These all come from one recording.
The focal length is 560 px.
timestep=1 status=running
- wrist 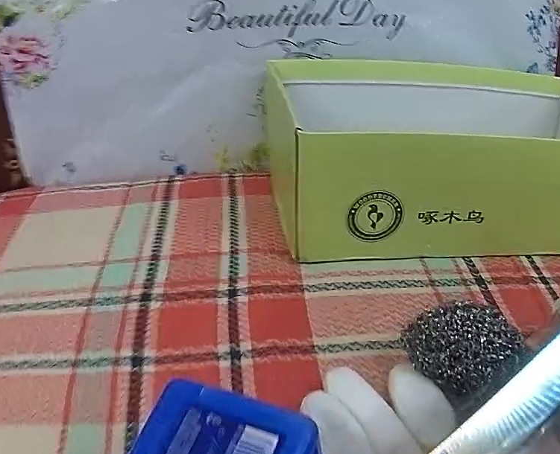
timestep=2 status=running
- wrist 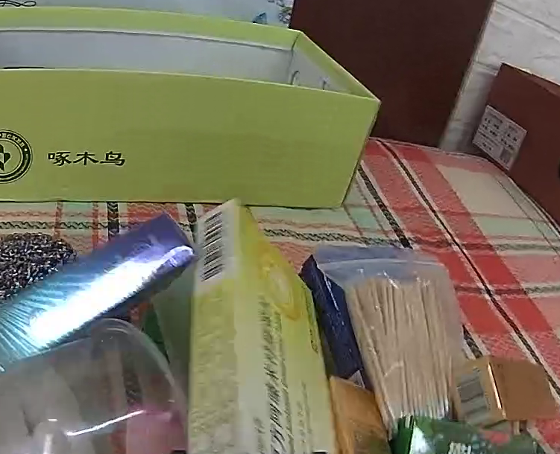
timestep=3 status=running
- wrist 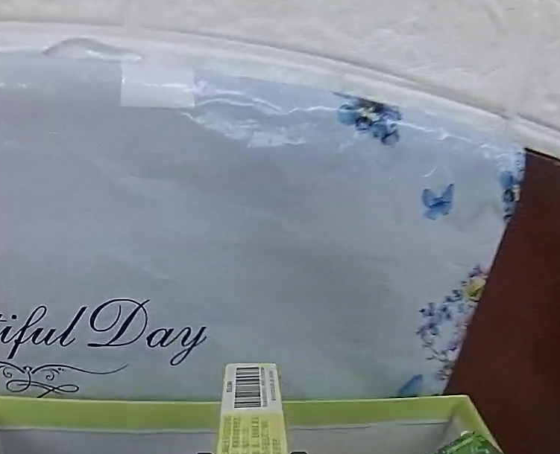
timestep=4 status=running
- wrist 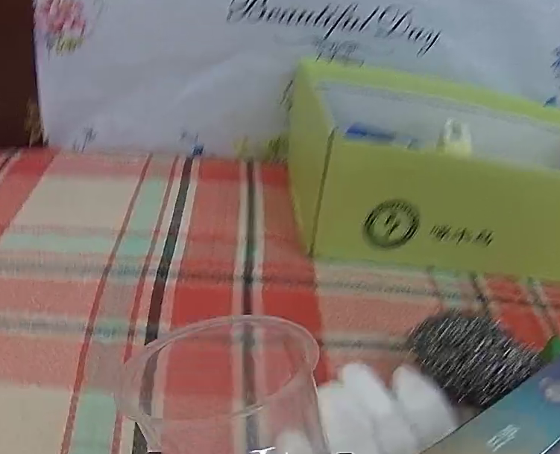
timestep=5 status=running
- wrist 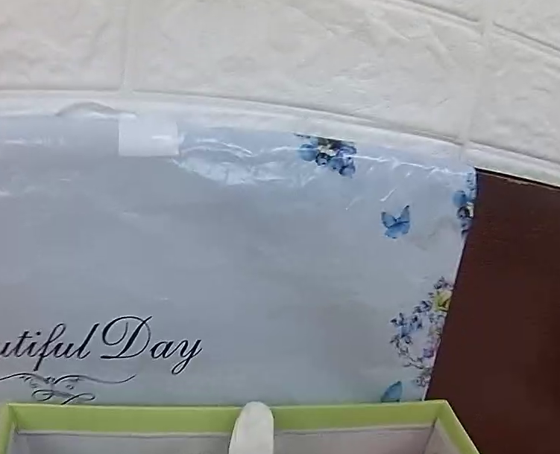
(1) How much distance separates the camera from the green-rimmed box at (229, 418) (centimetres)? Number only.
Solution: 31.2
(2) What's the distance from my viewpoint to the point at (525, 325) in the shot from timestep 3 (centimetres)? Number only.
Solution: 32.5
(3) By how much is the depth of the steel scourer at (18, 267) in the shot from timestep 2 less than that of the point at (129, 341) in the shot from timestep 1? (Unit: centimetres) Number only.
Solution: 6.7
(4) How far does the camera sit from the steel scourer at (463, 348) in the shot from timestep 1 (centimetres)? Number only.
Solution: 24.0
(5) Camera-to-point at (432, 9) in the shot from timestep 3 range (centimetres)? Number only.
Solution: 25.1
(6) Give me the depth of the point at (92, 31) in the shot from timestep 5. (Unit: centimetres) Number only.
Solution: 26.4
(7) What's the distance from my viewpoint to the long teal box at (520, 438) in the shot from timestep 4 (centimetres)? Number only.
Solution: 21.0
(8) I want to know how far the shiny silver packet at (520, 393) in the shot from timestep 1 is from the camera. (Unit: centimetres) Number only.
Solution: 18.6
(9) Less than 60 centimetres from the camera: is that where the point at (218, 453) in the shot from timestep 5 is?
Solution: yes
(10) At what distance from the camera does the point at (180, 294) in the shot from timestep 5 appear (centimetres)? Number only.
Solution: 29.3
